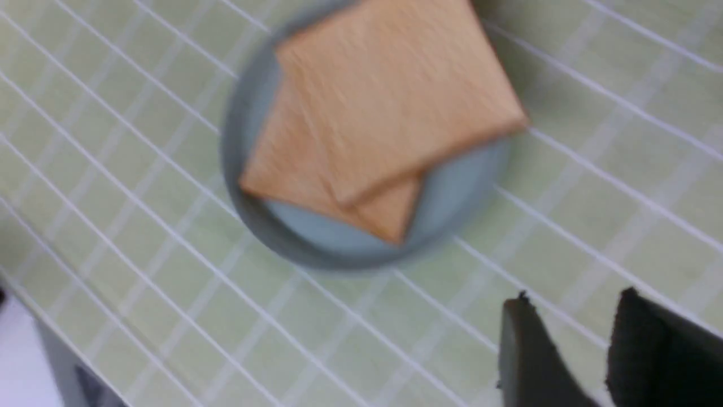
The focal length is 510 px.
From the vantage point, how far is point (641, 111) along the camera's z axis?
28.5 cm

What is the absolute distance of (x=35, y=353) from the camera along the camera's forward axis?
1.366 ft

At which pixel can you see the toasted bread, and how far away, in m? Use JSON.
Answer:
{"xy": [396, 96], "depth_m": 0.294}

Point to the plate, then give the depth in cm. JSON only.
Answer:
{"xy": [452, 193], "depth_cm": 31.0}

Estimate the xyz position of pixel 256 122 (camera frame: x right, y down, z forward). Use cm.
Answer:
(-8.0, -6.3, 35.6)

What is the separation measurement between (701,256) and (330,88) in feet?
0.741

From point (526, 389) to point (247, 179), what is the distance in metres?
0.287

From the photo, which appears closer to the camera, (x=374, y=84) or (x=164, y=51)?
(x=374, y=84)

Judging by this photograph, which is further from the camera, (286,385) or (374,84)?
(286,385)

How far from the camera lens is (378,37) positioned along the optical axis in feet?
0.980

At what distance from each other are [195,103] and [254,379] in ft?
0.667

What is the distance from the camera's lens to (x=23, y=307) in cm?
42.2

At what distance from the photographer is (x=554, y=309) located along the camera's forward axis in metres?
0.295

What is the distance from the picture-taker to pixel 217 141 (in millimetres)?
372

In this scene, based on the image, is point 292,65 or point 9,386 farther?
point 9,386

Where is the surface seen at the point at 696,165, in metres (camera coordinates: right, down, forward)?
(0.173, -0.025, 0.276)

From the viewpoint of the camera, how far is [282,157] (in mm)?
334

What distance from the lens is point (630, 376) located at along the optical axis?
10.0cm

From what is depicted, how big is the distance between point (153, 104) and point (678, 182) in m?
0.357
